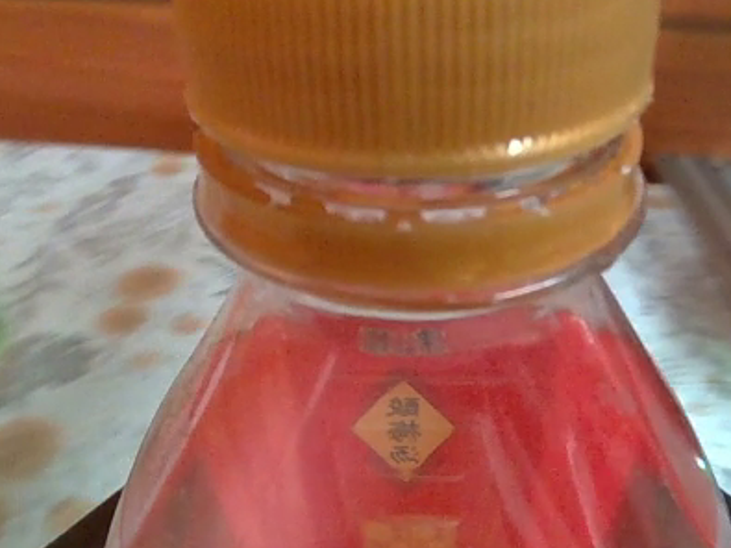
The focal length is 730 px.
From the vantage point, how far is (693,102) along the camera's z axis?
626 mm

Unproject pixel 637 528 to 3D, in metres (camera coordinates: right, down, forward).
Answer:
(0.024, 0.023, 0.064)

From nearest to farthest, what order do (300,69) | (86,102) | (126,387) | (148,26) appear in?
1. (300,69)
2. (126,387)
3. (148,26)
4. (86,102)

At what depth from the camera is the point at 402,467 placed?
2.53 inches

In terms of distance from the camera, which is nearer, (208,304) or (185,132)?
(208,304)

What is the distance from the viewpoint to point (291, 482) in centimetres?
6.5

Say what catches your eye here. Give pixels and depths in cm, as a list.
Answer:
- orange cap (417,8): 4.9 cm
- red bottle (422,517): 6.3 cm

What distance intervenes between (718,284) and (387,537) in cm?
47.4

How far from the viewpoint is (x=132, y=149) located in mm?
704

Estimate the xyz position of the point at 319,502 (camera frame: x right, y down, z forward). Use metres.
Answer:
(-0.004, 0.020, 0.064)

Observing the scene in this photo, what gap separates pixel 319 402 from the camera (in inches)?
2.61

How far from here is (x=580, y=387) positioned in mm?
68

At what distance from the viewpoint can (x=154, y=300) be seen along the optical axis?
1.485ft

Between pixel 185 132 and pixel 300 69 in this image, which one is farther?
pixel 185 132

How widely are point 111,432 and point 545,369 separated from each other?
12.95 inches

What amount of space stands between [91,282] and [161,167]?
17.8 cm

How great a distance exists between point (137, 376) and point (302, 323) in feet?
1.137

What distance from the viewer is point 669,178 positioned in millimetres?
612
